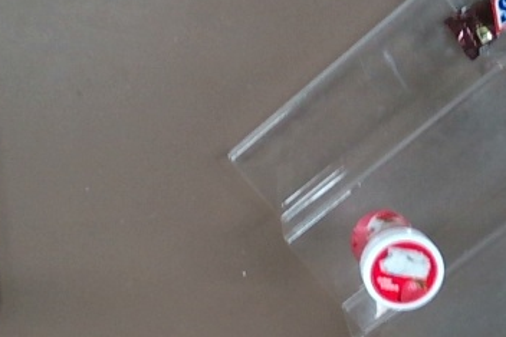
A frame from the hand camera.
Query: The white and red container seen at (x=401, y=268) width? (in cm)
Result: 5.1
